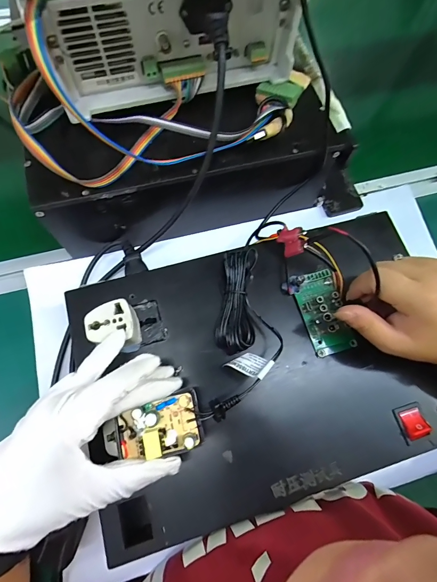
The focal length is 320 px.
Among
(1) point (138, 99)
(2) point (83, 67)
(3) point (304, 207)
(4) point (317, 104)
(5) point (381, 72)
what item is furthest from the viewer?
(5) point (381, 72)

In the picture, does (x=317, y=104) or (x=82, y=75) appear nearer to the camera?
(x=82, y=75)

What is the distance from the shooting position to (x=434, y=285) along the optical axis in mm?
233

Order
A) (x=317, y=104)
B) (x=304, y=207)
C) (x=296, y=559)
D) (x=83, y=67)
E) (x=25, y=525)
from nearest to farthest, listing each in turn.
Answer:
(x=25, y=525)
(x=296, y=559)
(x=83, y=67)
(x=317, y=104)
(x=304, y=207)

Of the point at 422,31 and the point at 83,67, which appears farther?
the point at 422,31

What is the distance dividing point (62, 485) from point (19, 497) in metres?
0.02

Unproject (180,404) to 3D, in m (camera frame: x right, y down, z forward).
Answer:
(-0.026, 0.079, 0.223)

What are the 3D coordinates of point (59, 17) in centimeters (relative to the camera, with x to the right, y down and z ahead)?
(-11.6, -20.1, 23.2)

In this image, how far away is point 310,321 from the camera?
30.1 centimetres

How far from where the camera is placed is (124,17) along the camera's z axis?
24.4 centimetres

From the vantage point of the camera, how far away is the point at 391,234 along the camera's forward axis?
34.2 cm

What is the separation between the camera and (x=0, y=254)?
519 mm

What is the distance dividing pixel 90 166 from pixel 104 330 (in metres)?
0.17

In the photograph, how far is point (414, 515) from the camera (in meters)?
0.23

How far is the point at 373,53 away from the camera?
1046 mm

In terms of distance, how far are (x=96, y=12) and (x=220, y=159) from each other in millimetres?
140

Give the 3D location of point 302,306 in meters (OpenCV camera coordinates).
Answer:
(0.081, 0.015, 0.305)

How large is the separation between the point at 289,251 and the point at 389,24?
1.15m

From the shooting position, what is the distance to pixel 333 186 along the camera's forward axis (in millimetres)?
428

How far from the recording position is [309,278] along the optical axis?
30.6cm

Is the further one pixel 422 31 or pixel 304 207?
pixel 422 31

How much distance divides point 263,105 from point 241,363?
248mm

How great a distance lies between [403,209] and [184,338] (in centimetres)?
33.6
